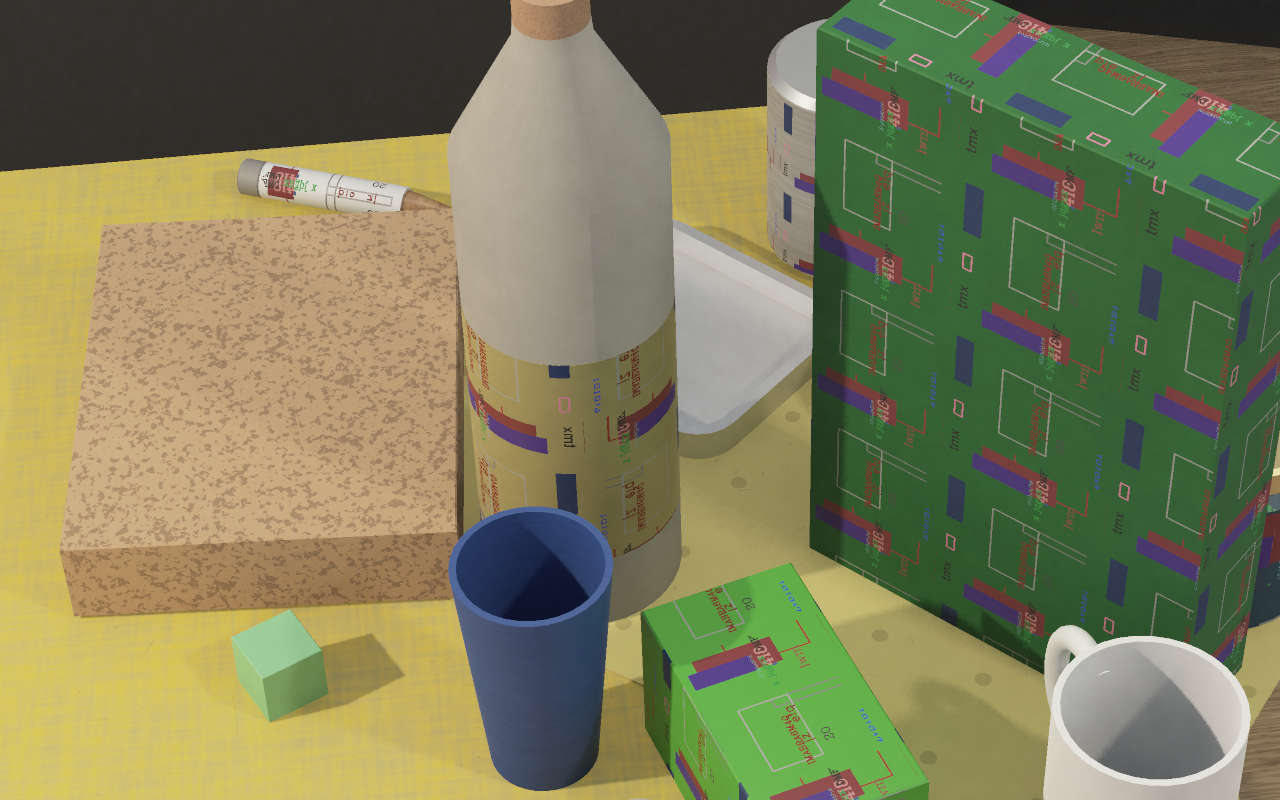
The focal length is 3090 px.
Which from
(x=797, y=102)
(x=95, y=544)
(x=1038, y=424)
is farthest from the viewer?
(x=797, y=102)

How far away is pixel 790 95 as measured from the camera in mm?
1435

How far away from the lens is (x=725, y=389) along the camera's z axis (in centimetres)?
144.3

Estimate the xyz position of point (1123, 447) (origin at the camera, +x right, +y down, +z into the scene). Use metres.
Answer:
(0.187, 0.018, 1.198)

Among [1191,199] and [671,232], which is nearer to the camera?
[1191,199]

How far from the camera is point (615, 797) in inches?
50.21

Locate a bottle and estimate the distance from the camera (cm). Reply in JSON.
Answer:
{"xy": [571, 293], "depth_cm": 120.9}

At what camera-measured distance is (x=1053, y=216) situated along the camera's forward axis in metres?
1.15

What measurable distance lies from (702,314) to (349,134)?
47.6cm

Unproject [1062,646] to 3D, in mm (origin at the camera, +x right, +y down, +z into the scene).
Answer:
(168, 98, 1231)

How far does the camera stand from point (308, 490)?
1.35 metres

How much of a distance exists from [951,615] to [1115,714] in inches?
4.75

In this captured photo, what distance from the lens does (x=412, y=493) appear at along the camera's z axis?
1.34 metres

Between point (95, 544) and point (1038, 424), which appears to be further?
point (95, 544)

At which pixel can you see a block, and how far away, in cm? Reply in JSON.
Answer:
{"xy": [280, 665], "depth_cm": 129.5}

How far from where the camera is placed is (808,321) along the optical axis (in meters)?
1.48

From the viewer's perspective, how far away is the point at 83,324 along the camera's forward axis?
1495mm

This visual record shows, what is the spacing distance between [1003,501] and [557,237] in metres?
0.22

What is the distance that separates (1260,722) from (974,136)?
1.35 meters
